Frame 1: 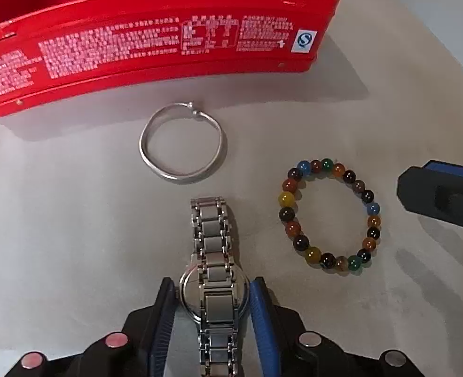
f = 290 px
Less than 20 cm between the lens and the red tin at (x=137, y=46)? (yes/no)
Yes.
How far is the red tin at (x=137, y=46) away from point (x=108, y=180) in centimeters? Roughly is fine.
~8 cm.
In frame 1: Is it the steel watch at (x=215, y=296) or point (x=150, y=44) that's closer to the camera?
The steel watch at (x=215, y=296).
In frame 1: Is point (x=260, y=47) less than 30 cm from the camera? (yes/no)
Yes.
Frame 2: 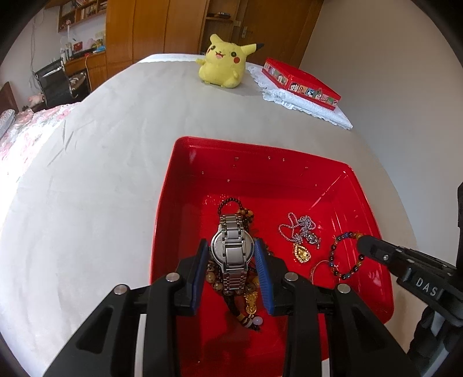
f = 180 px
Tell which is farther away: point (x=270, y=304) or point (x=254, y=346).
Point (x=254, y=346).
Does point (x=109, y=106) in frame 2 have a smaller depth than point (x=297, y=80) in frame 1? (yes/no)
No.
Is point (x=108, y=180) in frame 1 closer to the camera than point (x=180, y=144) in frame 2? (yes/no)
Yes.
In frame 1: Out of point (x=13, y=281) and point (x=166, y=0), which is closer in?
Point (x=13, y=281).
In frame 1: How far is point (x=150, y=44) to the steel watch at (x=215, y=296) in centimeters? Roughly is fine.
~14 cm.
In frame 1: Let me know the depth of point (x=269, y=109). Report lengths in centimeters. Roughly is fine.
~18 cm.
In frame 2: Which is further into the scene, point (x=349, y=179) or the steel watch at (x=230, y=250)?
Point (x=349, y=179).
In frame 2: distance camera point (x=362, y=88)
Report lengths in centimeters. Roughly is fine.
~92 cm.
